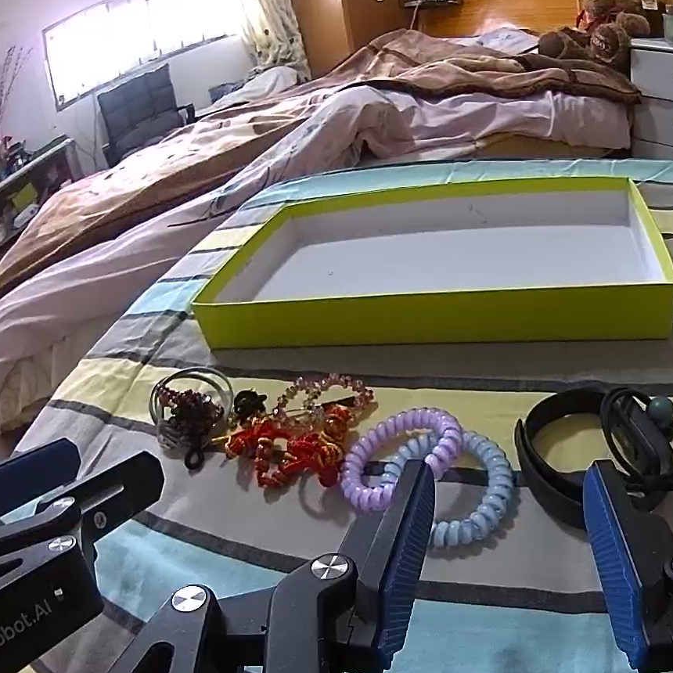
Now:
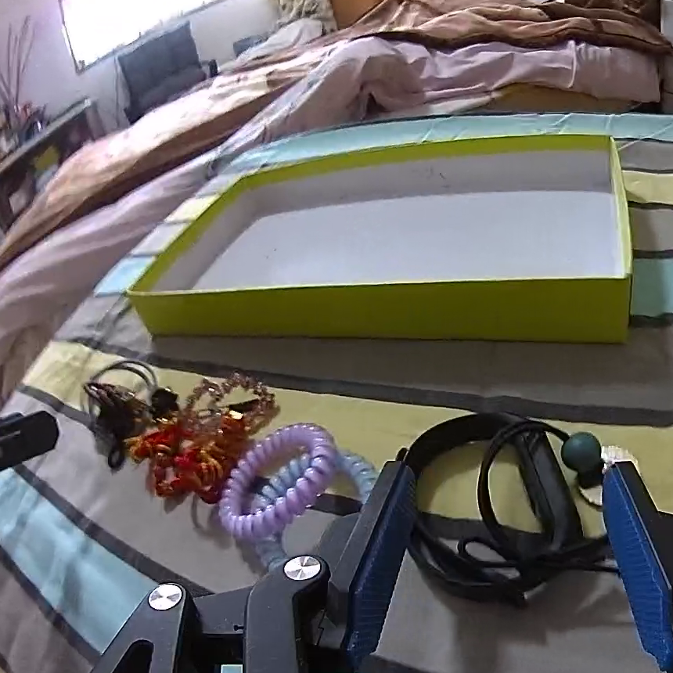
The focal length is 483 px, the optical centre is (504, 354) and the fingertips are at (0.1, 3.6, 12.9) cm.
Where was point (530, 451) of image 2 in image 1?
[627, 411]
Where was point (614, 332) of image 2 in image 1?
[661, 330]
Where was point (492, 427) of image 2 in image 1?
[587, 400]
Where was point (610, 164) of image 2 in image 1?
[630, 201]
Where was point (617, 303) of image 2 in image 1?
[666, 305]
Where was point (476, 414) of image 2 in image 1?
[575, 389]
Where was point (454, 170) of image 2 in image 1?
[489, 206]
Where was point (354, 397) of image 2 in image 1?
[450, 389]
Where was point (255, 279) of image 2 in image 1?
[322, 292]
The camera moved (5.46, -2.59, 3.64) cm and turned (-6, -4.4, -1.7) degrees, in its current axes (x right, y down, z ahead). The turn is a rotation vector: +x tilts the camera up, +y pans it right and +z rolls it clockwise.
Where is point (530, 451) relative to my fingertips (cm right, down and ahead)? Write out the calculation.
Match in image 1: (627, 411)
Lens distortion: small
Without the rotation = (627, 411) rotated by (6, 4.4, 1.7) degrees = (665, 365)
Parallax in x = 665 - 530 = 135 px
Pixels from centre = 665 - 504 = 161 px
Depth = (focal length · move right - pixels from centre · move ahead) / parallax = (483 · 5.46 - 161 · 3.64) / 135 = (2637.18 - 586.04) / 135 = 2051.14 / 135 = 15.2 cm
Right of the camera = (x - centre x) · depth / focal length = (530 - 504) · 15.2 / 483 = 0.8 cm
Down from the camera = (y - centre y) · depth / focal length = (451 - 354) · 15.2 / 483 = 3.1 cm
Offset = (right, down, depth) - fingertips = (0.8, 3.1, 15.2) - (0.1, 3.6, 12.9) = (0.7, -0.5, 2.3) cm
Between the fingers? no
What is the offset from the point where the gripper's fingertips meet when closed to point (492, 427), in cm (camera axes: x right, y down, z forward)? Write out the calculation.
Match in image 1: (587, 400)
Lens distortion: small
Without the rotation = (587, 400) rotated by (6, 4.4, 1.7) degrees = (625, 353)
Parallax in x = 625 - 492 = 133 px
Pixels from centre = 625 - 504 = 121 px
Depth = (focal length · move right - pixels from centre · move ahead) / parallax = (483 · 5.46 - 121 · 3.64) / 133 = (2637.18 - 440.44) / 133 = 2196.74 / 133 = 16.5 cm
Right of the camera = (x - centre x) · depth / focal length = (492 - 504) · 16.5 / 483 = -0.4 cm
Down from the camera = (y - centre y) · depth / focal length = (427 - 354) · 16.5 / 483 = 2.5 cm
Offset = (right, down, depth) - fingertips = (-0.4, 2.5, 16.5) - (0.1, 3.6, 12.9) = (-0.5, -1.1, 3.6) cm
Between the fingers? no
